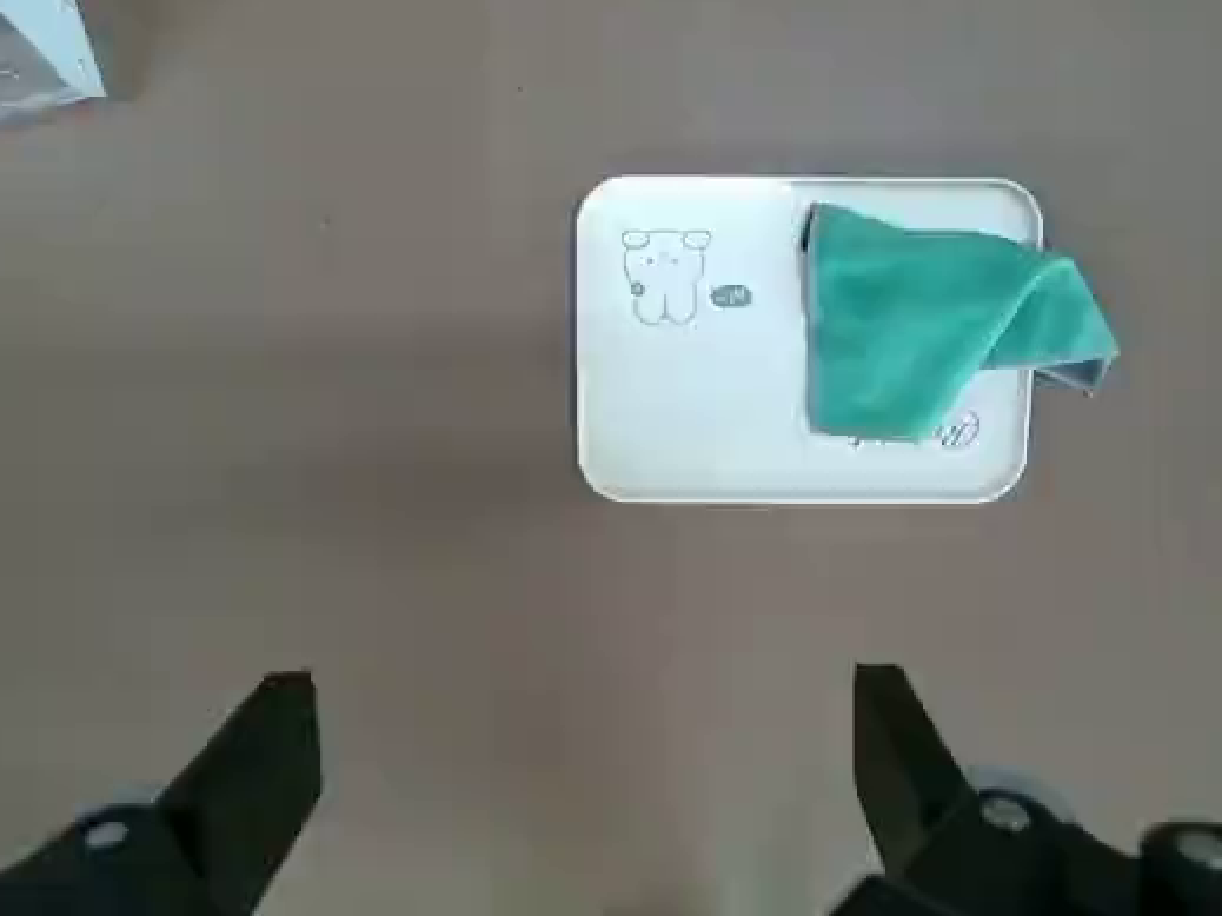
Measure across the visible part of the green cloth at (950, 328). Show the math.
Physical size ≈ 19.9 cm
Opposite edges: (809, 319), (1115, 340)
Size in the image = sqrt((1115 - 809)^2 + (340 - 319)^2) = 307 px
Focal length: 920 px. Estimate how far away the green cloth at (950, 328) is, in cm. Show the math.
Distance = focal length * physical size / size in the image = 920 * 19.9 / 307 = 59.6 cm
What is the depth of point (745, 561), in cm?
64.3
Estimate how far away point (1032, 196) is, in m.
0.602
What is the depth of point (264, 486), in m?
0.636
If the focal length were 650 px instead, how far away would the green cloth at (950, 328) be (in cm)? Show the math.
Distance = focal length * physical size / size in the image = 650 * 19.9 / 307 = 42.1 cm
